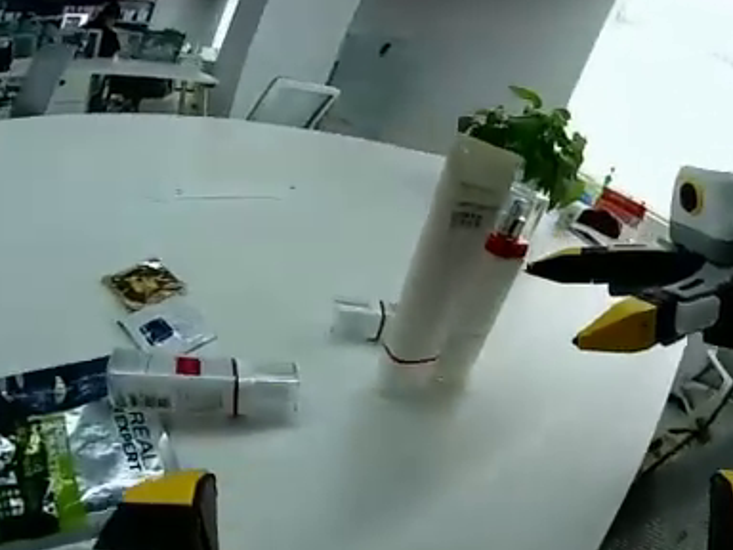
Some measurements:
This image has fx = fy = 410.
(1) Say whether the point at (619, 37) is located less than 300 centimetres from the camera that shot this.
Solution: Yes
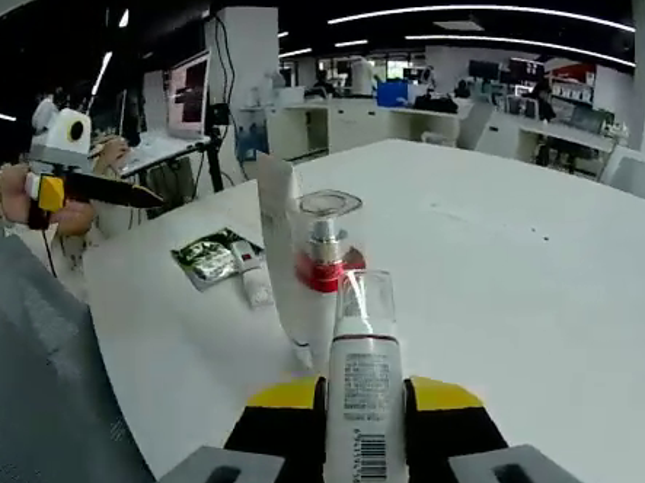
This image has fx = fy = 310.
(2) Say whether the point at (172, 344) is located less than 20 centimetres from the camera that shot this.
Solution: No
